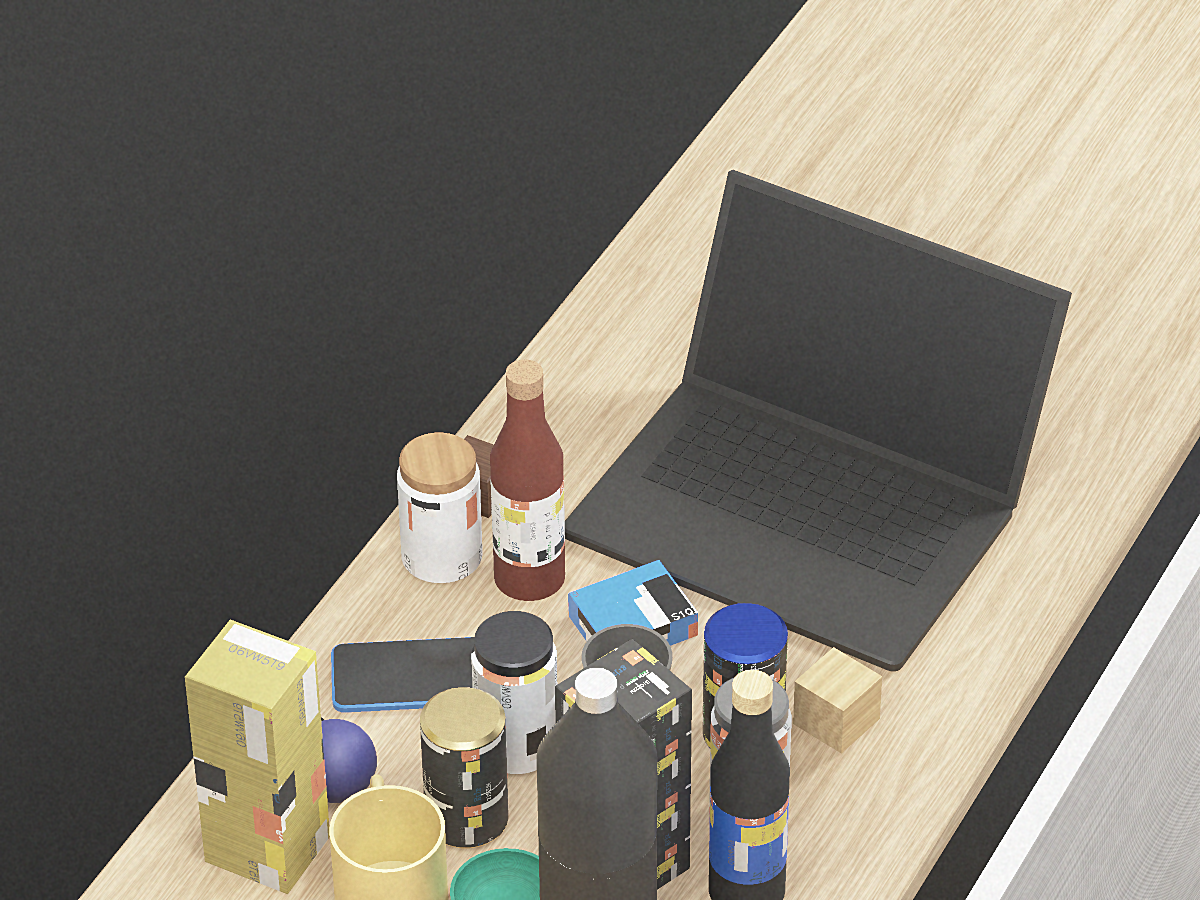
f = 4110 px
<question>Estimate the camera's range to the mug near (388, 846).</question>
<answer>3.21m</answer>
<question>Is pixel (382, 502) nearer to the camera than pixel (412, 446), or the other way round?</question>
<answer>Pixel (412, 446)</answer>
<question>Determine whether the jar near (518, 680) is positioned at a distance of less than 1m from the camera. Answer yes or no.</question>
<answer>No</answer>
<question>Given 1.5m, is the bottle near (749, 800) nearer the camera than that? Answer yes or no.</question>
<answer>No</answer>
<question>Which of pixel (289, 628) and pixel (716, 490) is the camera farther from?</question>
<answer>Pixel (289, 628)</answer>
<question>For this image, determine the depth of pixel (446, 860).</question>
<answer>3.16m</answer>
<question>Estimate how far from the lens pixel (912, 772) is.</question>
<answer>3.29m</answer>
